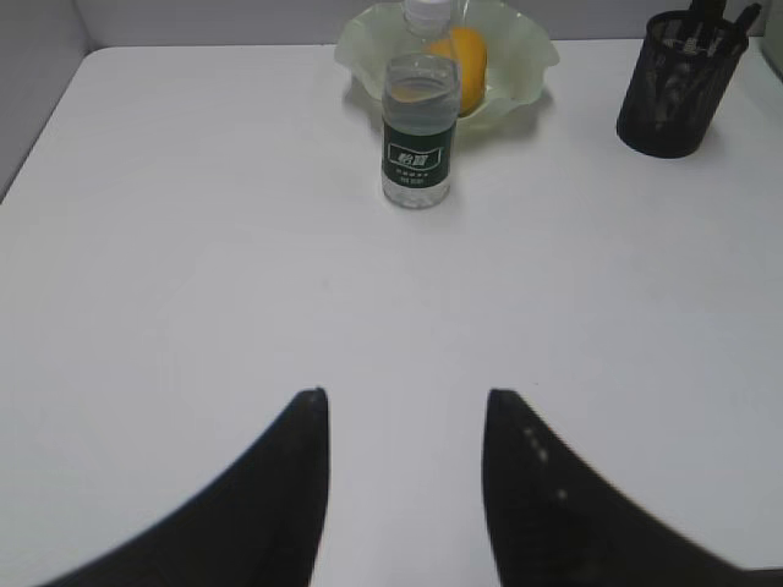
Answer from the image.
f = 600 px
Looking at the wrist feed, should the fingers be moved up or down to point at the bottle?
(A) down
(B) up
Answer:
B
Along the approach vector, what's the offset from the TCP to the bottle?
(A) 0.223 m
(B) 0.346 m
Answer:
B
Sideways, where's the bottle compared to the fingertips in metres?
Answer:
0.018 m right
